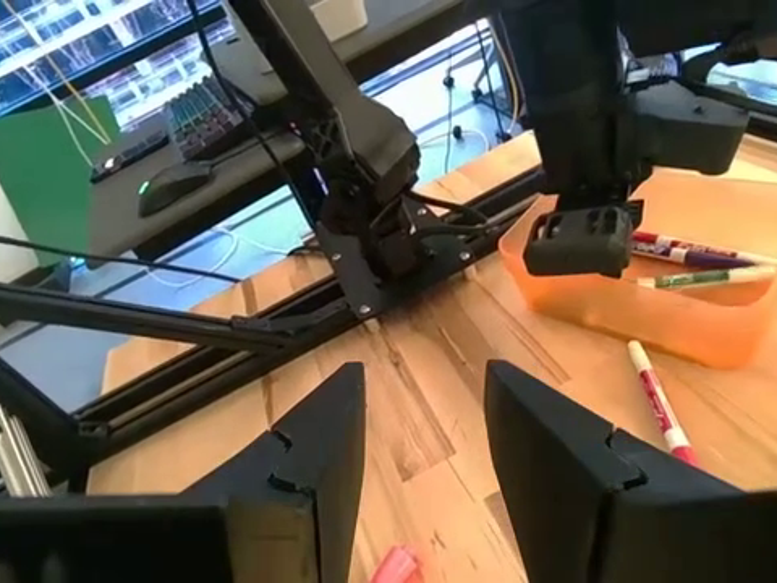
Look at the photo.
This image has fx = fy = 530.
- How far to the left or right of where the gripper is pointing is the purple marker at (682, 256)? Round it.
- 23 centimeters right
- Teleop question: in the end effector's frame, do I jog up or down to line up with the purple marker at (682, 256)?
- Down
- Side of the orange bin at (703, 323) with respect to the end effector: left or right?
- Right
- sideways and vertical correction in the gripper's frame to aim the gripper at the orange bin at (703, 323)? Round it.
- 19 centimeters right, 7 centimeters down
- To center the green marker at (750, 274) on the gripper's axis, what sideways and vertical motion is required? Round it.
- 26 centimeters right, 7 centimeters down
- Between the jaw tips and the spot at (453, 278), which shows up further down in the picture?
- The jaw tips
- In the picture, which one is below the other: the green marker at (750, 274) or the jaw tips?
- The jaw tips
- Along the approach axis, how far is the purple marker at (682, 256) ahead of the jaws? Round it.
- 30 centimeters
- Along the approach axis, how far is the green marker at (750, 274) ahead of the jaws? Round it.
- 27 centimeters
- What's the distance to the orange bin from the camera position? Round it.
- 32 centimeters
